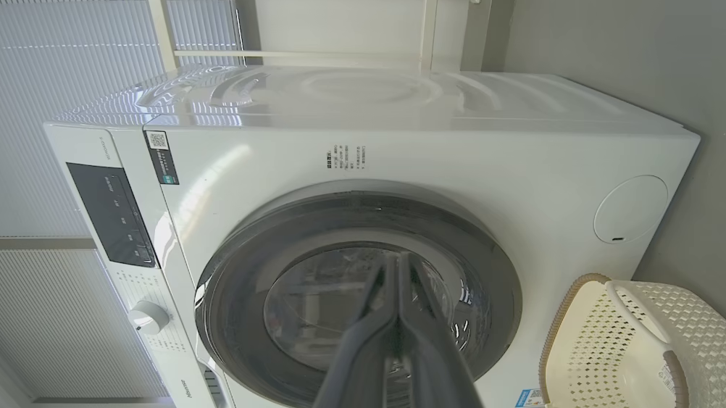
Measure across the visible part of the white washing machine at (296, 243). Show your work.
Actual size ≈ 75.3 cm
Edge pixels: (96, 241), (646, 248)
Size in pixels = √((646 - 96)² + (248 - 241)²) = 550 px
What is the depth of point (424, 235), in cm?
40.8
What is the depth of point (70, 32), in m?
0.97
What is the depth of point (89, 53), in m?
1.00
